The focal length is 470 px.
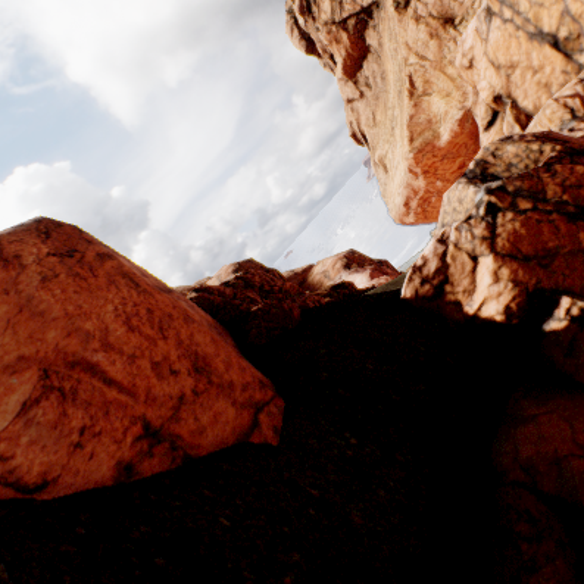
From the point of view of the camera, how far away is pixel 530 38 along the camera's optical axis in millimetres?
15251

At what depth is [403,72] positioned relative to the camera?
26.7 m

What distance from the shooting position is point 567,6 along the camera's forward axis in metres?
13.4

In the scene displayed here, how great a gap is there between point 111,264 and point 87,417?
2.30 meters

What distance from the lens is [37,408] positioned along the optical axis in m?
6.61

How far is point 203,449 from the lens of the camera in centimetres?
702

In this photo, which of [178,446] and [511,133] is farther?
[511,133]

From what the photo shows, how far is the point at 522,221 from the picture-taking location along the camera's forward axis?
27.9 feet

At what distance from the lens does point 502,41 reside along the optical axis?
16484mm

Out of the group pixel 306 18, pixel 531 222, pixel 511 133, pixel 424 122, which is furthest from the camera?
pixel 306 18

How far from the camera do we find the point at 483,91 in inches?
739

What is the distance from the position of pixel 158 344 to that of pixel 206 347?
2.37 feet

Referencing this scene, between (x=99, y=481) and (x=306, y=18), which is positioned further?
(x=306, y=18)

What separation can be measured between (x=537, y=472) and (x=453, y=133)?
76.4 feet

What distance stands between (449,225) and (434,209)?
21953mm

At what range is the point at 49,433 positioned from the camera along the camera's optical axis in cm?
657

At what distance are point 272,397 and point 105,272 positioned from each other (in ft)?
10.4

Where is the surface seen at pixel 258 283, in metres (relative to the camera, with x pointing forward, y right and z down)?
(11.17, -0.70, -0.27)

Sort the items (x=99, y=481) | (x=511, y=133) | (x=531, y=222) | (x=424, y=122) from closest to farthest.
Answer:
(x=99, y=481) < (x=531, y=222) < (x=511, y=133) < (x=424, y=122)

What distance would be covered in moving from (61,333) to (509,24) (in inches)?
707

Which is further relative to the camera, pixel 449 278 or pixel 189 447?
pixel 449 278

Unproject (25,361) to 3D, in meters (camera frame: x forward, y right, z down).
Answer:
(6.75, -3.29, 0.80)

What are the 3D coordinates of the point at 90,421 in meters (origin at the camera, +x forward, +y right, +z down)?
(6.67, -2.45, 1.55)
